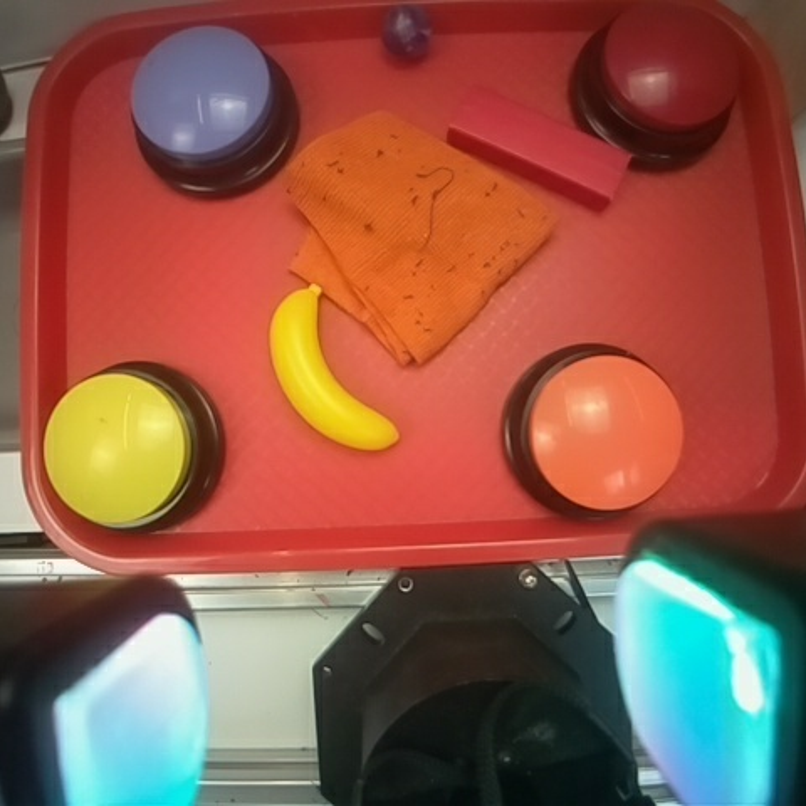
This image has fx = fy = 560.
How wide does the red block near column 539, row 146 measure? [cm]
3.1 cm
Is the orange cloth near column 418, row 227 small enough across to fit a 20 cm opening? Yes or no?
Yes
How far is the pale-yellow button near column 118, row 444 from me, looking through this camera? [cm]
24.4 cm
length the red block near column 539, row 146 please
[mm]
88 mm
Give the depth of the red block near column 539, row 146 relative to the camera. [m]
0.270 m
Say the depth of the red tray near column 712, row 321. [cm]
28.7 cm
